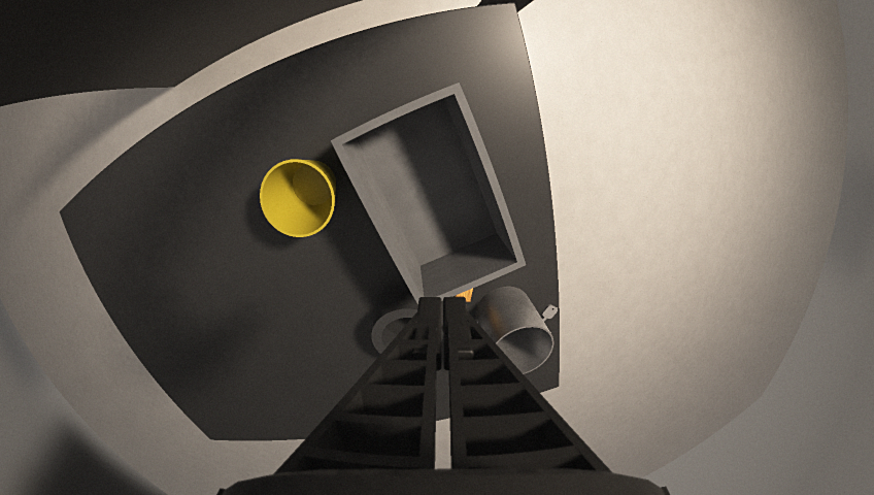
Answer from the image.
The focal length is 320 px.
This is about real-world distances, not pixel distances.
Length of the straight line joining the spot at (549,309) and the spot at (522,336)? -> 7.1 centimetres
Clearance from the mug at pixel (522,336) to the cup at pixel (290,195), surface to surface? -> 24.6 centimetres
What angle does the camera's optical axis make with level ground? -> 65 deg
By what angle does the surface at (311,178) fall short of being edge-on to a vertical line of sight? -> 90 deg
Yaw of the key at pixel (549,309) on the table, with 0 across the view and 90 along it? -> 58 deg
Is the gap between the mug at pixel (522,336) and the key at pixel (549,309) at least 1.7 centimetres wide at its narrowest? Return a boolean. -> True
